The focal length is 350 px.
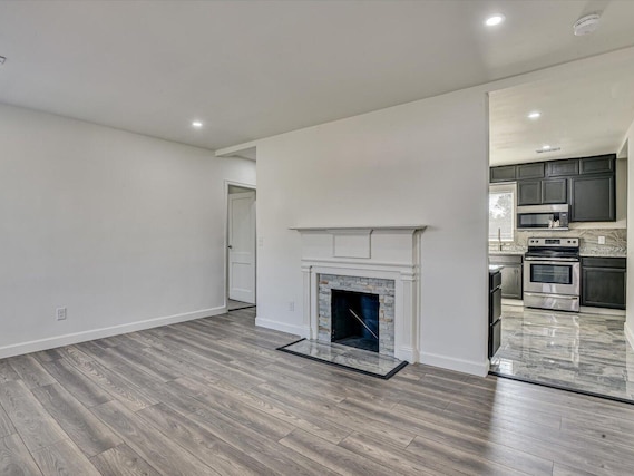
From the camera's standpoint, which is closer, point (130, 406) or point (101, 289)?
point (130, 406)

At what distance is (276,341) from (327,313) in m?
0.69

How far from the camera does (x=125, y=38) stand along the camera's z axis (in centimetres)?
241

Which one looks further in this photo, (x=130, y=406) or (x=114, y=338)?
(x=114, y=338)

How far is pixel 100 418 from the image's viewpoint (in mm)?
2389

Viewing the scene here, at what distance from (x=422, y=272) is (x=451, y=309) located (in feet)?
1.44

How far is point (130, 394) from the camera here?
109 inches

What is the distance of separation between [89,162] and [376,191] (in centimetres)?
350

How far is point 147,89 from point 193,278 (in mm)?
2879

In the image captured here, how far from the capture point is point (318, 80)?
3.10 m

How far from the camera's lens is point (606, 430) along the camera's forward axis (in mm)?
2292

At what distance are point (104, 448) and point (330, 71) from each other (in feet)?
10.3

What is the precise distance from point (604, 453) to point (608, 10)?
2663mm

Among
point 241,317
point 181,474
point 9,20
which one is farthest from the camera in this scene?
point 241,317

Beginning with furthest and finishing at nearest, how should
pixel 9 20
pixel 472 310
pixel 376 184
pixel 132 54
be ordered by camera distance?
pixel 376 184
pixel 472 310
pixel 132 54
pixel 9 20

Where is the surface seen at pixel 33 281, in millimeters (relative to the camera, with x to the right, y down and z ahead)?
(-3143, 482, 3763)

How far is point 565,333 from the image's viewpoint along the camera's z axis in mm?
4567

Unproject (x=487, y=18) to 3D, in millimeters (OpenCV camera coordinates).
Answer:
(1086, -1401, 2227)

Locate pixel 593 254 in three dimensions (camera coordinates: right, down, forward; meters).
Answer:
(4.62, 0.28, 5.88)

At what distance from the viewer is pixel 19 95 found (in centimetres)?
334

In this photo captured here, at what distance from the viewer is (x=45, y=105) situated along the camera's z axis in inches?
142

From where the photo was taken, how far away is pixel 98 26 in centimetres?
227

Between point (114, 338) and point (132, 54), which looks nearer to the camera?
point (132, 54)
